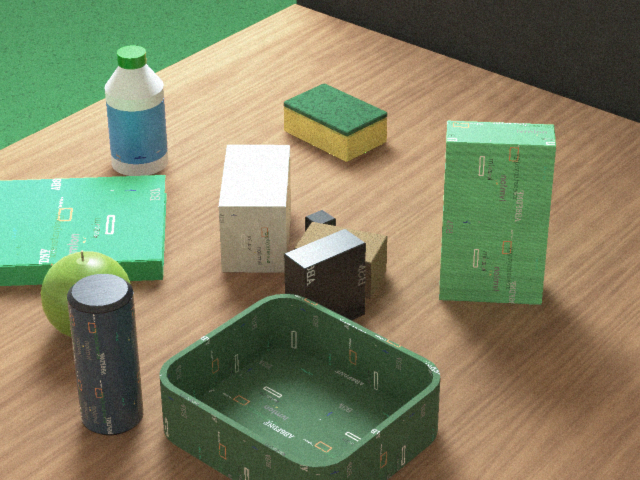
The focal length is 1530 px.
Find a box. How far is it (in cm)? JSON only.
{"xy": [496, 211], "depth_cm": 138.8}
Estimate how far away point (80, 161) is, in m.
1.670
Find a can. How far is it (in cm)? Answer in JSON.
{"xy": [106, 353], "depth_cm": 123.3}
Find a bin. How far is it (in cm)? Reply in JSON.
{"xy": [299, 396], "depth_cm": 132.2}
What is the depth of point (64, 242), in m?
1.491
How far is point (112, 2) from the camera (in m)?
3.574
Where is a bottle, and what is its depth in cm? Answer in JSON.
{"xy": [136, 115], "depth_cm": 160.2}
